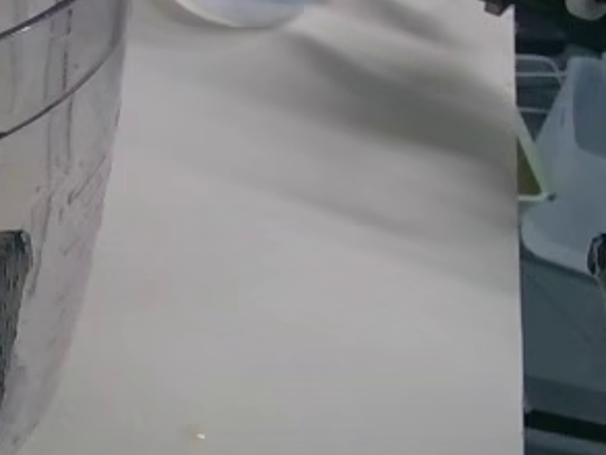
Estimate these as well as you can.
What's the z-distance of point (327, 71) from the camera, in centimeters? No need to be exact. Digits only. 42
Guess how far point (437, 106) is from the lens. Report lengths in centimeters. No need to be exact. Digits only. 42
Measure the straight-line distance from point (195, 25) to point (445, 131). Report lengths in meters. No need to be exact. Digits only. 0.14
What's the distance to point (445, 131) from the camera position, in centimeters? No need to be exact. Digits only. 41
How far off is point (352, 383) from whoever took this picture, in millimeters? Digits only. 294
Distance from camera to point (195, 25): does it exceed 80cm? no
